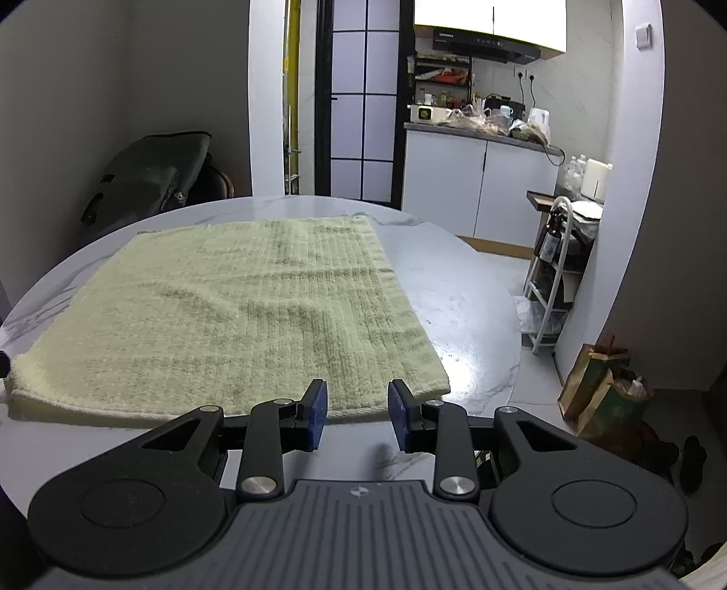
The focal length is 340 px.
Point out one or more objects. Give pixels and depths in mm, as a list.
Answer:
- kitchen counter (477,134): 1705 mm
- towel (236,313): 254 mm

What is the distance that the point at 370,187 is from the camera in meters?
2.591

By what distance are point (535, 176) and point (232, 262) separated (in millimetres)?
2034

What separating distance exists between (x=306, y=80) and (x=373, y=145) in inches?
29.67

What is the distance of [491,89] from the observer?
1909 mm

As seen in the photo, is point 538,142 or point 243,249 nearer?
point 243,249

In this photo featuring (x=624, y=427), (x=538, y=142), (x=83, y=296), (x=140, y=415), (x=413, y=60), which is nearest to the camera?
(x=140, y=415)

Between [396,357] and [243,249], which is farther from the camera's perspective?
[243,249]

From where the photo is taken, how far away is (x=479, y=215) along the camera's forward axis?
6.595 ft

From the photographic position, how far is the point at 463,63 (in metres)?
1.808

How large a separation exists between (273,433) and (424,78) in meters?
2.512

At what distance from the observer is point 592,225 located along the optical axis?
98.1cm

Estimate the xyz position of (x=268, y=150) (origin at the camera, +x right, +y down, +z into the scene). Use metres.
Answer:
(-0.289, -0.500, 0.969)

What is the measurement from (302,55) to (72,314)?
2613 millimetres

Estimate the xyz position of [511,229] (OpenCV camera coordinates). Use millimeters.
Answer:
(990, -509, 2009)

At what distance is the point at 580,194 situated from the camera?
174.3cm

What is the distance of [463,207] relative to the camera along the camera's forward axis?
6.574ft

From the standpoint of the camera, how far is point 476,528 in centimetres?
4.4
